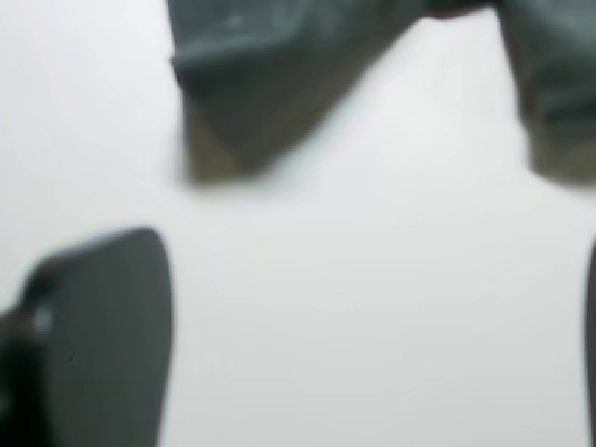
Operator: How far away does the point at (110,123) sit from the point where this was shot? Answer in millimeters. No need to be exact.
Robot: ~185 mm
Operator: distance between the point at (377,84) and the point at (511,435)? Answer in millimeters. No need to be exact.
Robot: ~81 mm
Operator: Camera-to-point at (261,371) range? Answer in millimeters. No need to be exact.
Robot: ~175 mm
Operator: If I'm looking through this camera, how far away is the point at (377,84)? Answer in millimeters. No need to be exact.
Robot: ~188 mm
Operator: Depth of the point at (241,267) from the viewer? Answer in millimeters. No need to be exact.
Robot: ~180 mm
